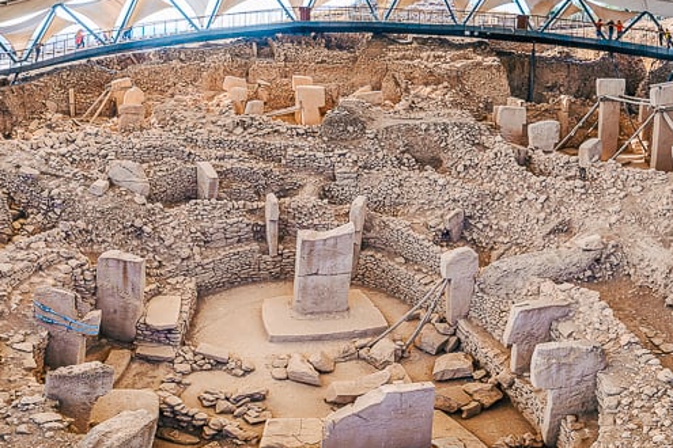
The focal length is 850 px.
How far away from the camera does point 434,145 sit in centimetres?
1924

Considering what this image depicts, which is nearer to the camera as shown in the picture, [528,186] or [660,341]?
[660,341]

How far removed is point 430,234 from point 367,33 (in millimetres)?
11164

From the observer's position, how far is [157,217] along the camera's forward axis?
52.1 feet

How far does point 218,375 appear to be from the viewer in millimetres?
12970

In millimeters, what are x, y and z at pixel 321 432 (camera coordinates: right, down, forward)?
(-196, 2684, 11011)

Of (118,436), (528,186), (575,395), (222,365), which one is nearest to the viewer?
(118,436)

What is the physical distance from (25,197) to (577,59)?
1792 cm

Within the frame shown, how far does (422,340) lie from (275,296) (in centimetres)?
316

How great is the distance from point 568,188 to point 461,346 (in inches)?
151

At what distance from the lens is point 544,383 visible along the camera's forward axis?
11048mm

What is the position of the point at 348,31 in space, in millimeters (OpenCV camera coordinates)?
(362, -5774, 25515)

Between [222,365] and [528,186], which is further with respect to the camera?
[528,186]

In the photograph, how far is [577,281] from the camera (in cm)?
1382

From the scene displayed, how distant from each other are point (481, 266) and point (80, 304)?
711 cm

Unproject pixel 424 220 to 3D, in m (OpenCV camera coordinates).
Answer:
(1.73, -0.07, 16.87)

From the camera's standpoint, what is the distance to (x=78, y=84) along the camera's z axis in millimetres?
23020

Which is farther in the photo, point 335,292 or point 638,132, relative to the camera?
point 638,132

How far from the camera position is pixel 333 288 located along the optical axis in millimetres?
14895

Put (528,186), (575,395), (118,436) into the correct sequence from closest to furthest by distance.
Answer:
(118,436) < (575,395) < (528,186)

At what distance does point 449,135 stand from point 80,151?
8.00 metres

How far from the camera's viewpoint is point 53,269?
1350 cm

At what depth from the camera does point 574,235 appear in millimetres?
15109
